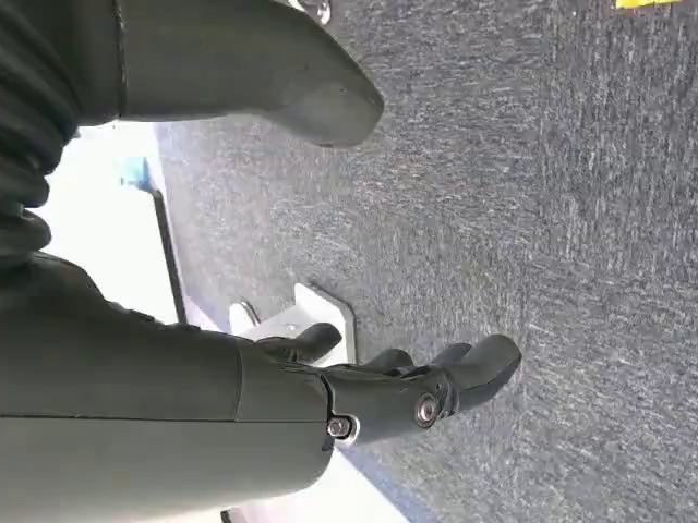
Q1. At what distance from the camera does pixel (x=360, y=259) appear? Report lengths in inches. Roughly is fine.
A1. From the lens, pixel (x=360, y=259) is about 42 in away.

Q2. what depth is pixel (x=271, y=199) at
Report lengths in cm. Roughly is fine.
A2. The z-distance from the camera to pixel (x=271, y=199) is 143 cm.

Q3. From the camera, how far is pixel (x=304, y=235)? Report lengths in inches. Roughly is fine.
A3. The camera sees pixel (x=304, y=235) at a depth of 51 in.

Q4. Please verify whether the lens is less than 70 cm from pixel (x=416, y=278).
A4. nope

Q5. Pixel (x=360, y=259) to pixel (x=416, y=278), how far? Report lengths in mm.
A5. The actual distance between pixel (x=360, y=259) and pixel (x=416, y=278) is close to 193 mm.

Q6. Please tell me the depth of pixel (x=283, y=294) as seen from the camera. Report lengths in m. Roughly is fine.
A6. From the viewpoint of this photo, pixel (x=283, y=294) is 1.53 m away.

